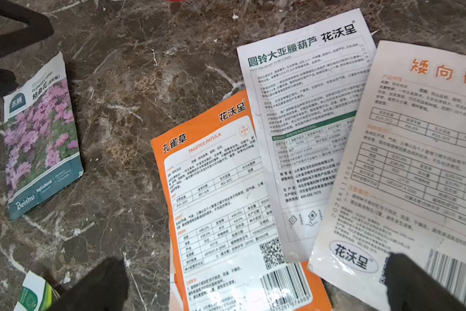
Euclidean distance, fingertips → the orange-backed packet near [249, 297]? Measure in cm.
12.2 cm.
